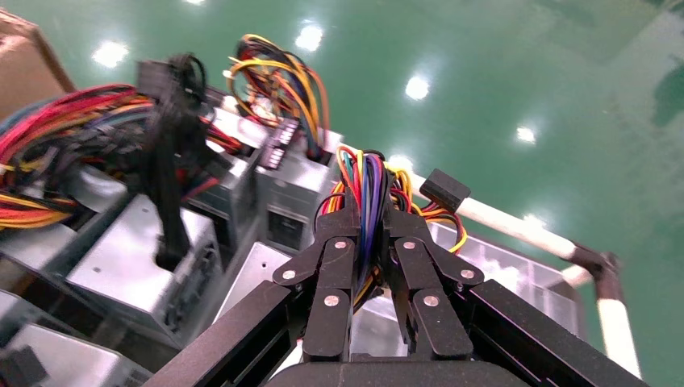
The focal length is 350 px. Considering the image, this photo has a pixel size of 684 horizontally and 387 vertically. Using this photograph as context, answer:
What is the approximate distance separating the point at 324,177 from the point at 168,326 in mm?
189

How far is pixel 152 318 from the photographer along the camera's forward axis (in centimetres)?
26.1

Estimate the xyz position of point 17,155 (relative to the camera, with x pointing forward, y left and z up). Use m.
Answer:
(0.253, 0.238, 0.031)

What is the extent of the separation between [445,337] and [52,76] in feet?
1.38

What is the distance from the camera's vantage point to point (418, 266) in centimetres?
10.3

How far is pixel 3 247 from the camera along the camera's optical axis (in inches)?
9.62

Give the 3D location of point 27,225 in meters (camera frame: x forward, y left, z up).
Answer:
(0.243, 0.221, -0.020)

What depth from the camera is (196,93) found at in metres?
0.28

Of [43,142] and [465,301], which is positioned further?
[43,142]

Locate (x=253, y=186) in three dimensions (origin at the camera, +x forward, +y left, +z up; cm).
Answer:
(36.0, 9.3, 1.1)

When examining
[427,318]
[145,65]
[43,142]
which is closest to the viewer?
[427,318]

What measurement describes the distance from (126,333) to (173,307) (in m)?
0.10

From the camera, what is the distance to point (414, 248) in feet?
0.37

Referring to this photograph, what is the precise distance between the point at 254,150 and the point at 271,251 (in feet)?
0.42

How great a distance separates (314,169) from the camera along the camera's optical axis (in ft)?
1.15

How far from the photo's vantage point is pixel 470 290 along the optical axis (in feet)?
0.32

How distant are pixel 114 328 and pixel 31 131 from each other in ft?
0.61

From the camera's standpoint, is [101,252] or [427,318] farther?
[101,252]

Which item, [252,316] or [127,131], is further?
[127,131]

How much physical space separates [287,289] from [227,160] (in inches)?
10.09

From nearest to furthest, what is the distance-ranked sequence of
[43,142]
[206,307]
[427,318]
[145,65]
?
1. [427,318]
2. [145,65]
3. [43,142]
4. [206,307]

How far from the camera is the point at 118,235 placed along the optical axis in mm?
272

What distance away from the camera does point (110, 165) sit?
0.26 m
